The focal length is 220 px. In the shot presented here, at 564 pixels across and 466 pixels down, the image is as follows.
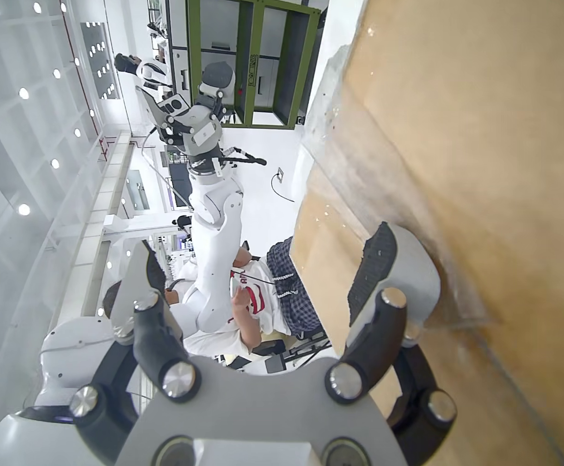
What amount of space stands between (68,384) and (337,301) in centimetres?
43.5

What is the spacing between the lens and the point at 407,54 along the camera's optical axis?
8.1 cm

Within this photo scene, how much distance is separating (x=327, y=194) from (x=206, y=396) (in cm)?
13.2

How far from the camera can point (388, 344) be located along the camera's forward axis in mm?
66

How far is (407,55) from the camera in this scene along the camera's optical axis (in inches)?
3.20

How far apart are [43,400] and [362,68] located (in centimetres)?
54.3

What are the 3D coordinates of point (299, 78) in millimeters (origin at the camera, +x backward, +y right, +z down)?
(-1260, 94, -904)

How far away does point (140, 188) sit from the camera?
5.250 m

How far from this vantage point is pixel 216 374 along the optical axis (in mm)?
61

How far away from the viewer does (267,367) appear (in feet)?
3.380

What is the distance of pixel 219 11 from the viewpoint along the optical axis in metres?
1.073

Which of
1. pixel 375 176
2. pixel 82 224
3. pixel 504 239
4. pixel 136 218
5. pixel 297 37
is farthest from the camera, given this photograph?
pixel 136 218

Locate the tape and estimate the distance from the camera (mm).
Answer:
(336, 117), 131 mm

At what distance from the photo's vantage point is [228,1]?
1.042m

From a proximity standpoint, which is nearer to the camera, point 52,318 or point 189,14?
point 189,14

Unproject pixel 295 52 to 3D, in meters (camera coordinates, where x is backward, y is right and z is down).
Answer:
(-1.207, 0.073, -1.029)

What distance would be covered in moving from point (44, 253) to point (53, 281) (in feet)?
1.789

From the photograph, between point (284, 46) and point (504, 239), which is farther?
point (284, 46)
